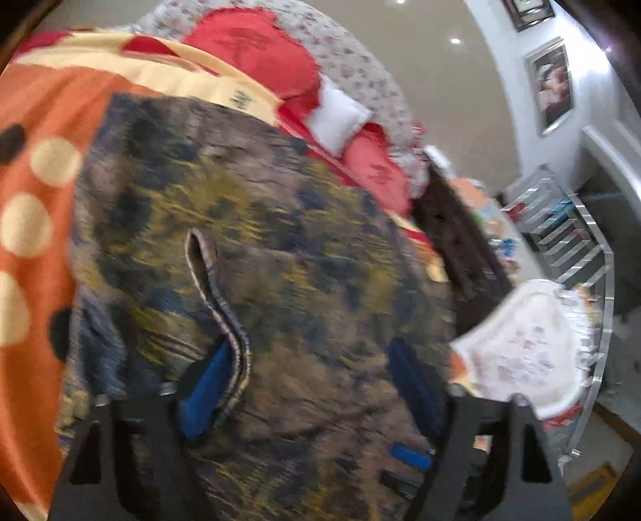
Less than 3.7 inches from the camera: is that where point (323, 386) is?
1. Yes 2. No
2.
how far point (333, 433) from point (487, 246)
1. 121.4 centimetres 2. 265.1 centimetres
1.
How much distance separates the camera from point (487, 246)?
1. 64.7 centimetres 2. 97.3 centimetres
2.
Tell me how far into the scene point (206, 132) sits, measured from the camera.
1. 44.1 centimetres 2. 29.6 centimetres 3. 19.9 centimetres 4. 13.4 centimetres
4.
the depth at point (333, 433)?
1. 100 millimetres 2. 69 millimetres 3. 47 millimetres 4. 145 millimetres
4.
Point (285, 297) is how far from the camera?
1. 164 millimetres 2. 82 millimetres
1.
